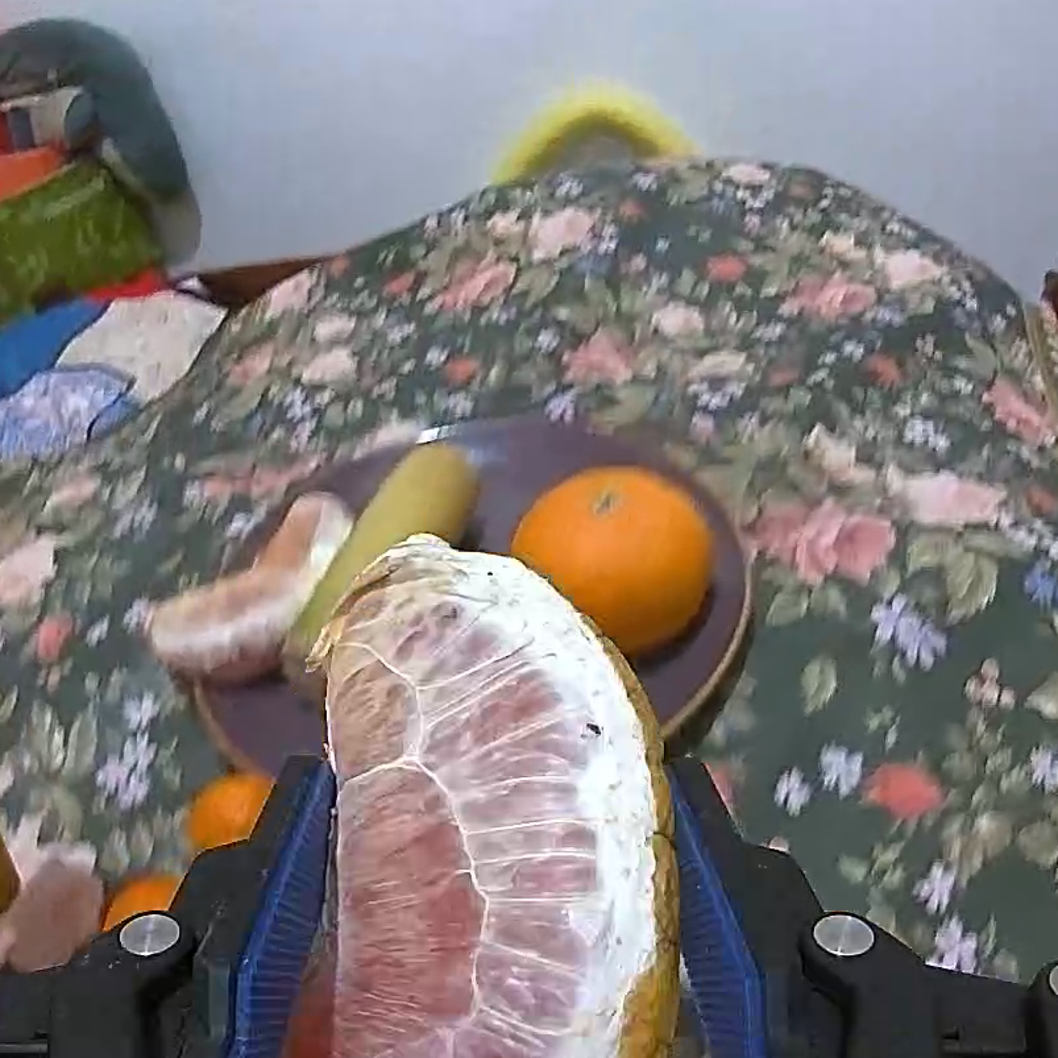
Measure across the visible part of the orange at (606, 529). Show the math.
Actual span ≈ 5.9 cm
Edges: (556, 485), (698, 610)
Span in pixels = √((698 - 556)² + (610 - 485)²) = 189 px
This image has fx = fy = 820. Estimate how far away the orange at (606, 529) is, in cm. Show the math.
Distance = focal length · actual span / span in pixels = 820 · 5.9 / 189 = 25.6 cm
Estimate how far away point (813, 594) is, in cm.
26.7
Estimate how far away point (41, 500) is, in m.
0.383
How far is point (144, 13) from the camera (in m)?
1.279
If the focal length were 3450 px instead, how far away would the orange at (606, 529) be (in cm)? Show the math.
Distance = focal length · actual span / span in pixels = 3450 · 5.9 / 189 = 107.7 cm
